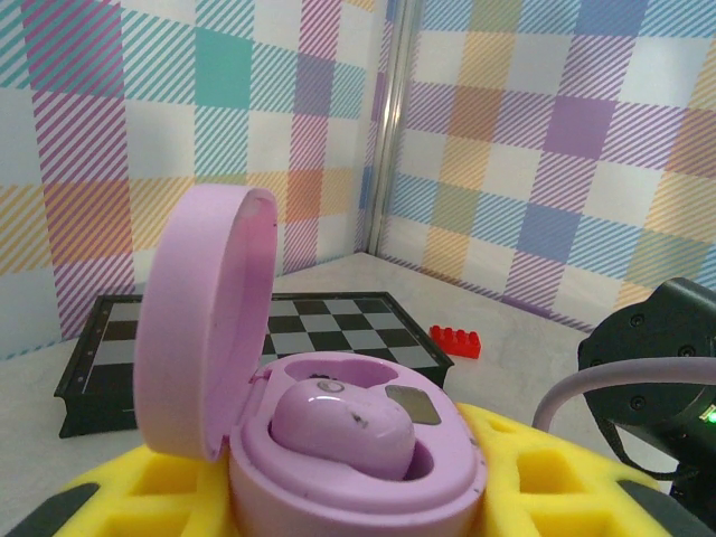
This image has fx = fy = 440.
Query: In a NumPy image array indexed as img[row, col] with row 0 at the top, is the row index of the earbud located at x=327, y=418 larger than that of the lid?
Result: yes
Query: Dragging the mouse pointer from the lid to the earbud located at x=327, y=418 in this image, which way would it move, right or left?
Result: right
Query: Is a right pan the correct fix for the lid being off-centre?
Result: no
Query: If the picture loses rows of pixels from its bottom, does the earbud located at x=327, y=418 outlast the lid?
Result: no
